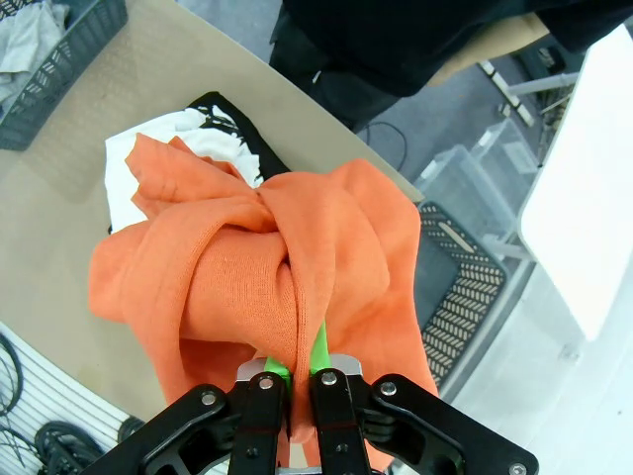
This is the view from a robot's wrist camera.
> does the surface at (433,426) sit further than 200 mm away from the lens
no
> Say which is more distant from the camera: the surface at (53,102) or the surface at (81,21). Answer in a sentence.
Between the surface at (53,102) and the surface at (81,21), the one lying at greater depth is the surface at (53,102).
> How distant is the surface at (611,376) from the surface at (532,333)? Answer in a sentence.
Taking depth into account, the surface at (532,333) and the surface at (611,376) are 539 mm apart.
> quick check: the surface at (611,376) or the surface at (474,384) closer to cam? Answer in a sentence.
Weighing the surface at (611,376) against the surface at (474,384) for camera distance, the nearer is the surface at (611,376).
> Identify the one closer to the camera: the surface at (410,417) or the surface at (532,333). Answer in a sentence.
In the depth comparison of the surface at (410,417) and the surface at (532,333), the closer one is the surface at (410,417).
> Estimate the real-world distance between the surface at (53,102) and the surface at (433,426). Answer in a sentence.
The segment joining the surface at (53,102) and the surface at (433,426) has a length of 599 mm.
